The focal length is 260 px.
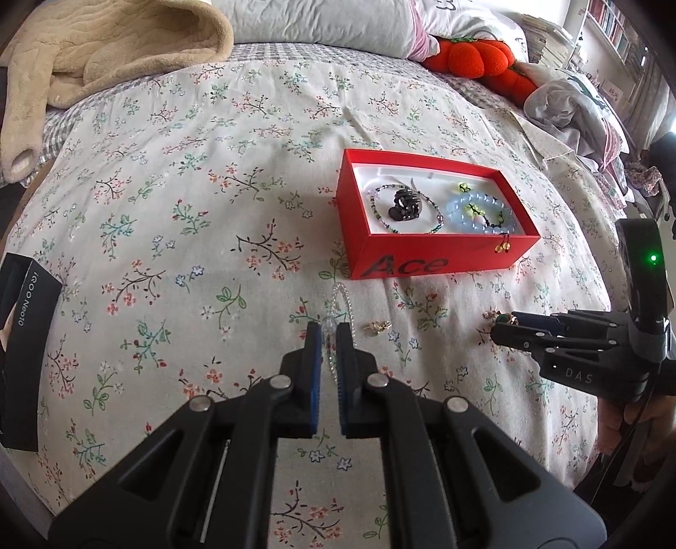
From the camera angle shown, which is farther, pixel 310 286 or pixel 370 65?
pixel 370 65

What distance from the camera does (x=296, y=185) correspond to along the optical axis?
23.6cm

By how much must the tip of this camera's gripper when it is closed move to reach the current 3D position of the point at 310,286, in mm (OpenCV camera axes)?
(-12, -20, 62)

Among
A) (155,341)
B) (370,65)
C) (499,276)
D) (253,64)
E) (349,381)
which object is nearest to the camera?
(349,381)

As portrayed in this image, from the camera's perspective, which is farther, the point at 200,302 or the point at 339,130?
the point at 339,130

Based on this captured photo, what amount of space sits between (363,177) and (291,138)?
0.449 ft

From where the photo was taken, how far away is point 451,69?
1.891 feet

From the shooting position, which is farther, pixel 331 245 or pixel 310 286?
pixel 331 245

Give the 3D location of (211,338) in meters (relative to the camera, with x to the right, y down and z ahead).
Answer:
(-0.078, 0.049, 0.161)

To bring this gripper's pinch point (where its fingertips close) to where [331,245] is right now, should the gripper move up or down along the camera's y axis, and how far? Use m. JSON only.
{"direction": "up", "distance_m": 0.053}

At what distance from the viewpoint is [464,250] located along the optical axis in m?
0.18

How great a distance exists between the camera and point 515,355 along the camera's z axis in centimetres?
17.8

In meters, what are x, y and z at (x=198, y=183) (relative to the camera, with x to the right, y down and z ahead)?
(-0.127, -0.083, 0.227)

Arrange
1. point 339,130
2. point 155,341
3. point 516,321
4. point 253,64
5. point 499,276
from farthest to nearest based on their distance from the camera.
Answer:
point 253,64, point 339,130, point 499,276, point 516,321, point 155,341

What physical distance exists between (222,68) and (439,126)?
391 mm

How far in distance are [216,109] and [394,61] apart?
51.4 centimetres

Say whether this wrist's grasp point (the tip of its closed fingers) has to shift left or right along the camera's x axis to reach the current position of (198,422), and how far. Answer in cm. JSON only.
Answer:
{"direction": "left", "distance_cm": 3.4}

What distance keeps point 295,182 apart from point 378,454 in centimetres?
23.4

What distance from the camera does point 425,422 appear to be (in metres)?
0.06

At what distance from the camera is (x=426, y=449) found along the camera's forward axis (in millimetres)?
48

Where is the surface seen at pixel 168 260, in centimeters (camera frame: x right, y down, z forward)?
(-12.5, -0.5, 17.9)

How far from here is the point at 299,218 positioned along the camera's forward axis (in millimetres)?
223

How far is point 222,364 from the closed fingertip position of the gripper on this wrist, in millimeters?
78

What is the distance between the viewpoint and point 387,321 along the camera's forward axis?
7.45 inches

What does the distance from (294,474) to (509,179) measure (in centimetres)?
45.3

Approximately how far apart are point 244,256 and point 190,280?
1.79 inches

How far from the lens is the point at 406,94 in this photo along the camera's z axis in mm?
381
